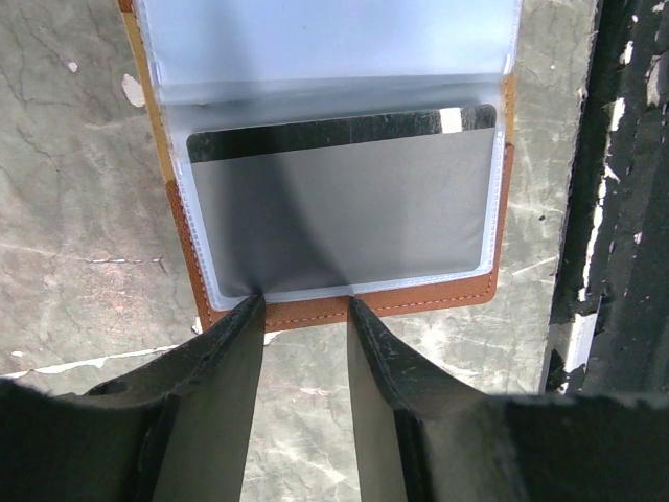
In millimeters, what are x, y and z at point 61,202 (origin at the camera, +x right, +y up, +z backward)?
(-80, 14, -128)

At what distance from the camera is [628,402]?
3.4 centimetres

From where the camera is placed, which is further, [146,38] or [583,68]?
[583,68]

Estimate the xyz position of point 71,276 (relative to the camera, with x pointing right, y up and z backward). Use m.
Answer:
(-0.083, -0.008, -0.139)

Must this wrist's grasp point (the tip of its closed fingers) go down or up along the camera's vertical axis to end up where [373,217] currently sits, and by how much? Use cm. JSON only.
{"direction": "up", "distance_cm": 2.9}

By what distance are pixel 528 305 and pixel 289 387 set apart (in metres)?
0.098

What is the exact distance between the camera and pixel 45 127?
119mm

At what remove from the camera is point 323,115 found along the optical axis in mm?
120

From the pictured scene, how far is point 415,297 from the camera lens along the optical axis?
0.157 metres

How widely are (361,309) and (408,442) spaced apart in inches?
3.16

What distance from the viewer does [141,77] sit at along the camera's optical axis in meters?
0.118

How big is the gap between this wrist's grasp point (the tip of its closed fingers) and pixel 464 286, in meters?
0.056

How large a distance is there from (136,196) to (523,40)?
122 millimetres

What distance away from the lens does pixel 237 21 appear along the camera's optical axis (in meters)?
0.105

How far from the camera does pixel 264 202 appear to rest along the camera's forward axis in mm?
130

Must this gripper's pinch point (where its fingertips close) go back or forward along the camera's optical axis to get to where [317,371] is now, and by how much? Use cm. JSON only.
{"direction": "forward", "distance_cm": 2.3}

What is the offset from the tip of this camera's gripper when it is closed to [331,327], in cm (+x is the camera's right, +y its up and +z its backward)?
(0.9, -1.0, -1.6)

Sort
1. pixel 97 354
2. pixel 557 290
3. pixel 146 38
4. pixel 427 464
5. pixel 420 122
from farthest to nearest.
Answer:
pixel 557 290 → pixel 97 354 → pixel 420 122 → pixel 146 38 → pixel 427 464

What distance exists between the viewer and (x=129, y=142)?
0.410 ft

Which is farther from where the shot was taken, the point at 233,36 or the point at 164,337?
the point at 164,337

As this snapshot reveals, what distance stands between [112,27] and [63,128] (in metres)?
0.030

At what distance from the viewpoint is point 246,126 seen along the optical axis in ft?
0.390

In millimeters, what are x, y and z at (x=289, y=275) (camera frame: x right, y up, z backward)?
(-14, -8, -143)

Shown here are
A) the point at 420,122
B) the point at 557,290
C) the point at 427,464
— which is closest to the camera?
the point at 427,464

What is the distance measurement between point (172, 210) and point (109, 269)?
0.031 meters

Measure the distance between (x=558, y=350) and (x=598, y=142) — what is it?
8.7cm
